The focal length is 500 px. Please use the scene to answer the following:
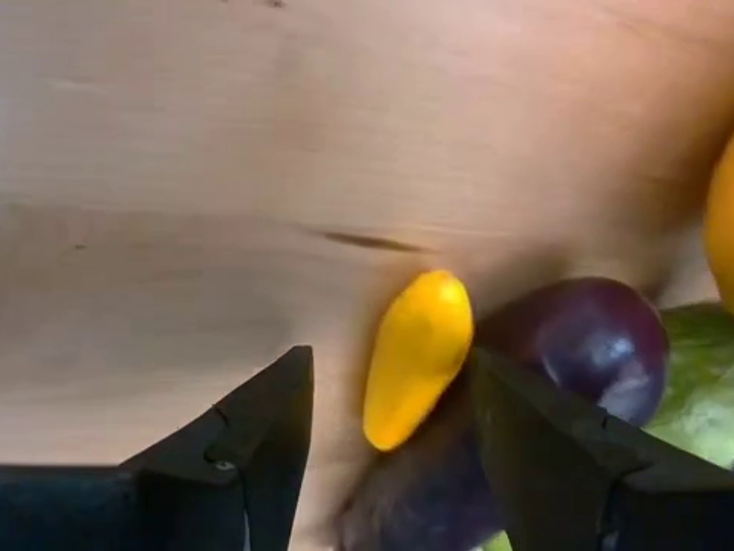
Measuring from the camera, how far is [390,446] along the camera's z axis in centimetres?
14.2

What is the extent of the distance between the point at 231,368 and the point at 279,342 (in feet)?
0.043

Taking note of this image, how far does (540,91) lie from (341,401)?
0.096 m

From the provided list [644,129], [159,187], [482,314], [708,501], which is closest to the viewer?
[708,501]

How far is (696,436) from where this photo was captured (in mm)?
145

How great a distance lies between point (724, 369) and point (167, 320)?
0.150 m

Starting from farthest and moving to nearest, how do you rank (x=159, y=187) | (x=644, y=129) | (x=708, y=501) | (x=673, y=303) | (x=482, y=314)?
(x=673, y=303) > (x=482, y=314) > (x=644, y=129) > (x=159, y=187) > (x=708, y=501)

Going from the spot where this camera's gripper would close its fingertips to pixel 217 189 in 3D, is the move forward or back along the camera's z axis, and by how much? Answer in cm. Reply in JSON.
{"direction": "back", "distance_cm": 2.6}

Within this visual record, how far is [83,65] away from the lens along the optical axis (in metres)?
0.063

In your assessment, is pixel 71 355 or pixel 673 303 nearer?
pixel 71 355

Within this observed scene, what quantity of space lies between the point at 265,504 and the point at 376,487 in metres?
0.105

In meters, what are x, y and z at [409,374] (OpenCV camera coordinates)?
(0.010, 0.024, 0.122)

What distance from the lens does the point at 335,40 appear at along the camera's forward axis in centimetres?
7.4

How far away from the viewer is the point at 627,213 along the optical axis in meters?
0.132

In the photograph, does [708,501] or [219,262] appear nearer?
[708,501]

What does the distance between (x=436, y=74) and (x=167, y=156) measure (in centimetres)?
4.6

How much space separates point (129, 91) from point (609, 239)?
4.80 inches

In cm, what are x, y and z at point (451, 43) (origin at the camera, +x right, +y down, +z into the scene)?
(1.4, -3.8, 8.2)

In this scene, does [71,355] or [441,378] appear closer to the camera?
[71,355]

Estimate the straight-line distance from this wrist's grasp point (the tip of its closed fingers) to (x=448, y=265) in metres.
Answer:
0.031

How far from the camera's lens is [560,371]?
0.118 metres

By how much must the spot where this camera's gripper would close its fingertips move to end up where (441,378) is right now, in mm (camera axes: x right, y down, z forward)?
(16, 5, 13)

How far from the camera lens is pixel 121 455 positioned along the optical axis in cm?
12.4

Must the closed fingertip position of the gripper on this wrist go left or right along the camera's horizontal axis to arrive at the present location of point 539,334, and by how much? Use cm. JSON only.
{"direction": "right", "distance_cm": 3.9}

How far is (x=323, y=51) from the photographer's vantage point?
0.075 meters

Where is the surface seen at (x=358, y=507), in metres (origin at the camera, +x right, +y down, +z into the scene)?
(-0.003, 0.082, 0.173)

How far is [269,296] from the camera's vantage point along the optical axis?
0.105 meters
